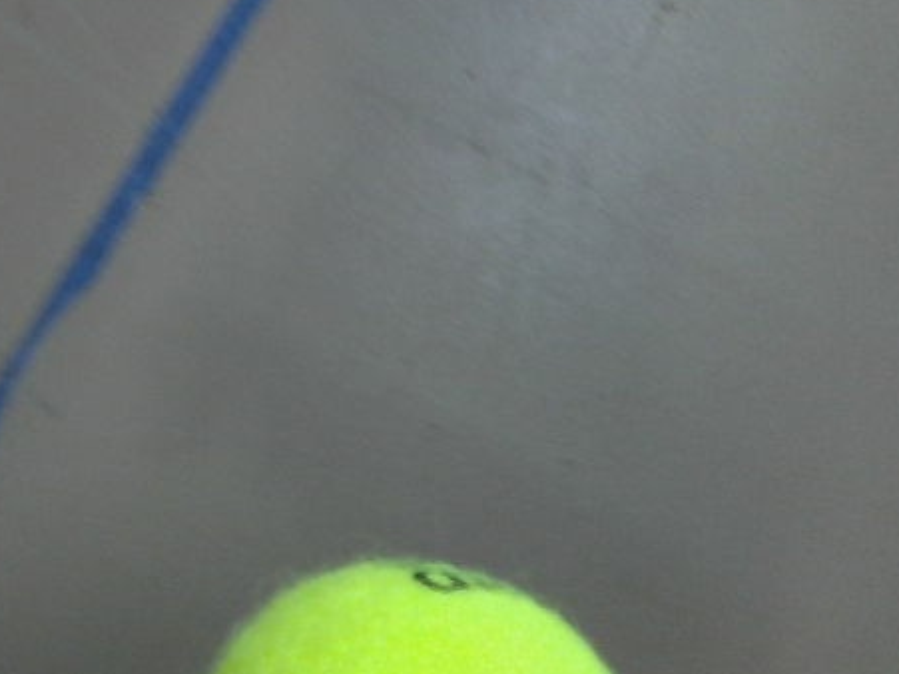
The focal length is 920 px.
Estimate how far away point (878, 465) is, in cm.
28.4
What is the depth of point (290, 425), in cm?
27.6
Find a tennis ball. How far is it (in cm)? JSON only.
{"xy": [337, 661], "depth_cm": 13.3}
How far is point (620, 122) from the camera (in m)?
0.30
